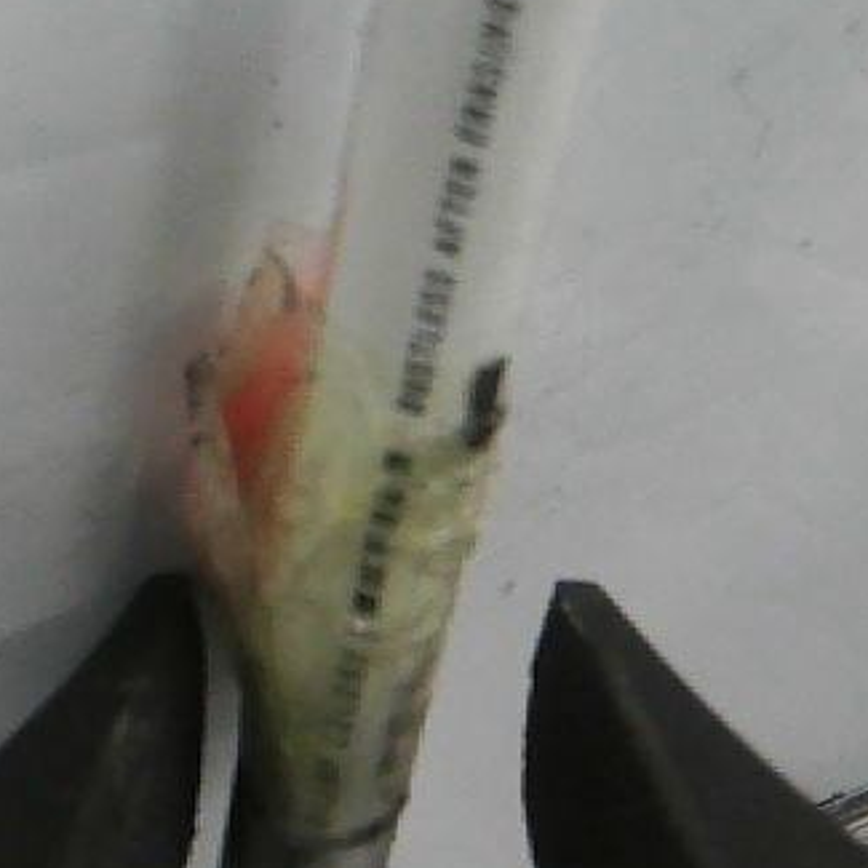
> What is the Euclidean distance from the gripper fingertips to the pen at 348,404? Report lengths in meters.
roughly 0.035 m
